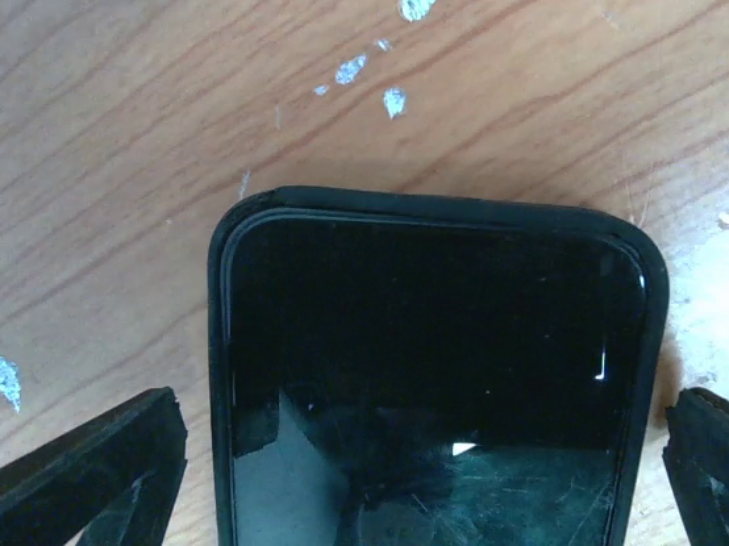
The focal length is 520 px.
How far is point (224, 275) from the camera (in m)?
0.085
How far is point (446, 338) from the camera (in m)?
0.085
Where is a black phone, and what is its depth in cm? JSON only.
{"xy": [434, 362], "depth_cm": 8.7}
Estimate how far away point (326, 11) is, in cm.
8.4
